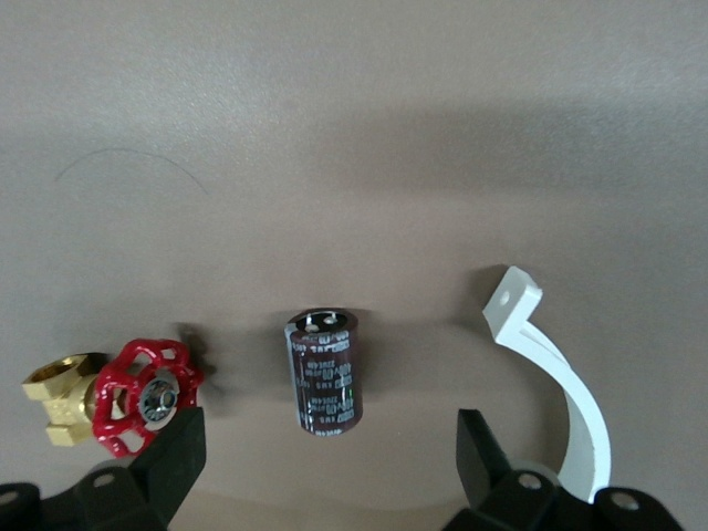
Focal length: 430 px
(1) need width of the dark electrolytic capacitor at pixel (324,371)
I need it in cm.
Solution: About 2.7cm
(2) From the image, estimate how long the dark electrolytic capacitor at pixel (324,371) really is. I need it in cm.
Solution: About 5.3cm
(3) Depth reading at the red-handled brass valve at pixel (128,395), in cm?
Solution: About 16.3cm
